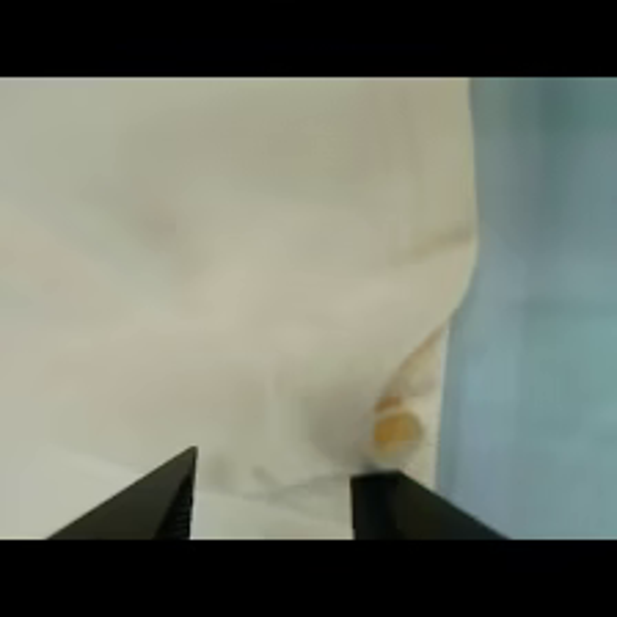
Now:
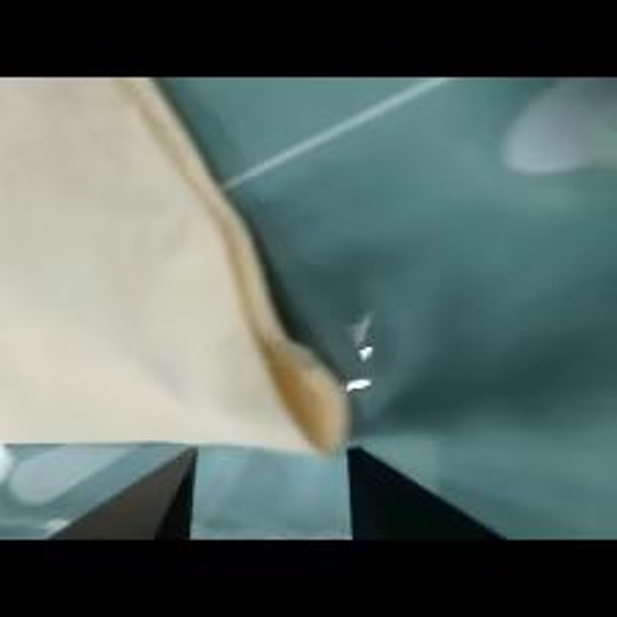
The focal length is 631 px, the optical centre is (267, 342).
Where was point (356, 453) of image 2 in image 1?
on the gripper
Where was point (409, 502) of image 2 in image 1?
on the gripper
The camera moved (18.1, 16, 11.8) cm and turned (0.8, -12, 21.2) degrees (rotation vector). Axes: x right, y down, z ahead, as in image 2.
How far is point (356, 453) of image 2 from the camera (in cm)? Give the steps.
In image 1: it moves with the camera, so can't triangulate
Depth by eye ~ 18.7 cm
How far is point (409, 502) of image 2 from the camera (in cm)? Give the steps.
In image 1: it moves with the camera, so can't triangulate
Depth by eye ~ 15.1 cm
